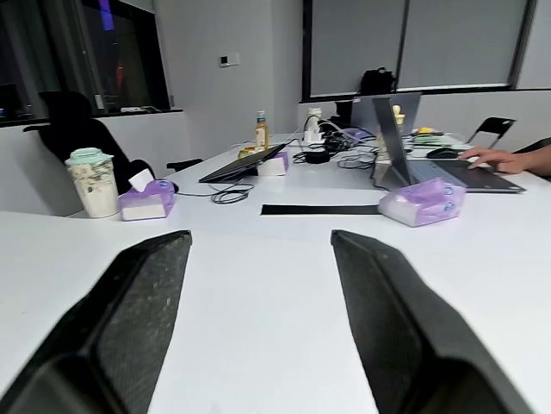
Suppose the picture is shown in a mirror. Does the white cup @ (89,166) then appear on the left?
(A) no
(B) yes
(A) no
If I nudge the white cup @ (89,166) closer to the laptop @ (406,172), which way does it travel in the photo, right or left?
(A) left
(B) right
(B) right
